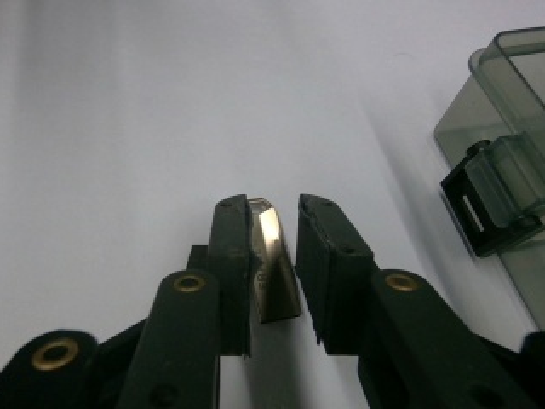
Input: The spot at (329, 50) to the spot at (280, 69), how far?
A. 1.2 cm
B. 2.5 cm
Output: B. 2.5 cm
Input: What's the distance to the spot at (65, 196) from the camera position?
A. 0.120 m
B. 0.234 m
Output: A. 0.120 m
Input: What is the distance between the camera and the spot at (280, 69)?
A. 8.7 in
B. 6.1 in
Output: B. 6.1 in
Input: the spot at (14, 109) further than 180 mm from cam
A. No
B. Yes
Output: A. No
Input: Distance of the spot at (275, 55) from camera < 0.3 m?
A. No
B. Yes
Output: B. Yes
